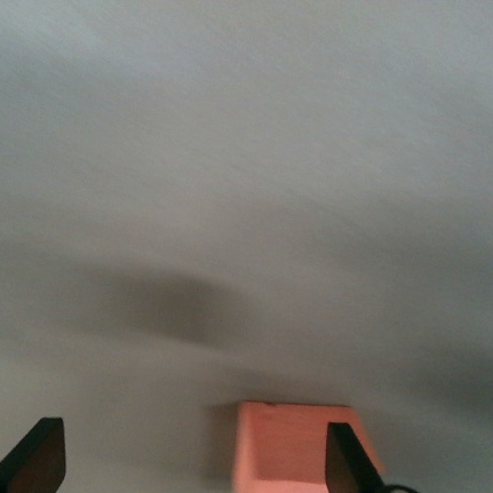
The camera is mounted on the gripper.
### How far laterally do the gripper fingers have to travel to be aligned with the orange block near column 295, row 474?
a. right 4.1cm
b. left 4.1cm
a

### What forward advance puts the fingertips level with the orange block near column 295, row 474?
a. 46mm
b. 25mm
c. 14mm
b

